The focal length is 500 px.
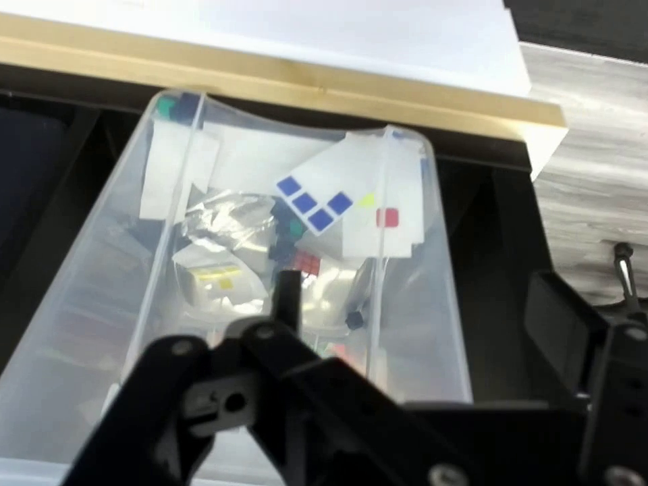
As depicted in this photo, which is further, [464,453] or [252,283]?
[252,283]

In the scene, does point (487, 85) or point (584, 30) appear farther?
point (584, 30)

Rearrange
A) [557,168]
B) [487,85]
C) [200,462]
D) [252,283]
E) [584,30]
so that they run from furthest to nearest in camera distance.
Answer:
[557,168] → [584,30] → [487,85] → [252,283] → [200,462]

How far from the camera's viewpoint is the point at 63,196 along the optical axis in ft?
1.196

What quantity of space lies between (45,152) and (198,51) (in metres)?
0.150

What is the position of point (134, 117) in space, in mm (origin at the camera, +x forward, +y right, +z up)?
(412, -157, 104)

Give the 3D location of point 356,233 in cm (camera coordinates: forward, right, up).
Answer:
(36.6, 2.4, 0.7)

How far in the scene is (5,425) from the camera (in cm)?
23.4

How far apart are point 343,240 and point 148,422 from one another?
0.934 feet

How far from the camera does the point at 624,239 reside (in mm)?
1803

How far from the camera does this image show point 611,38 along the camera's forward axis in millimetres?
1223

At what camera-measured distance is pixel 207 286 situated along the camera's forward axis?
361 mm

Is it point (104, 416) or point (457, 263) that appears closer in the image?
point (104, 416)

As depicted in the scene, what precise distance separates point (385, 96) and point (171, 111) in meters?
0.180

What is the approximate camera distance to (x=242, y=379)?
11.3 centimetres

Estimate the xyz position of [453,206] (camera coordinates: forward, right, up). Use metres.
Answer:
(0.463, 0.121, 0.034)

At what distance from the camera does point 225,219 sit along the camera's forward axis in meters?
0.384

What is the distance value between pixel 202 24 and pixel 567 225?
164.6 centimetres

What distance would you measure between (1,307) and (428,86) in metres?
0.369

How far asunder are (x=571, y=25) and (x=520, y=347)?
3.740 ft

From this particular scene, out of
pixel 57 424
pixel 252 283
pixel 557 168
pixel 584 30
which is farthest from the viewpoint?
pixel 557 168

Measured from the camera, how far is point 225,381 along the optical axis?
11.1cm

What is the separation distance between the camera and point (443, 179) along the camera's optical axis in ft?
1.458
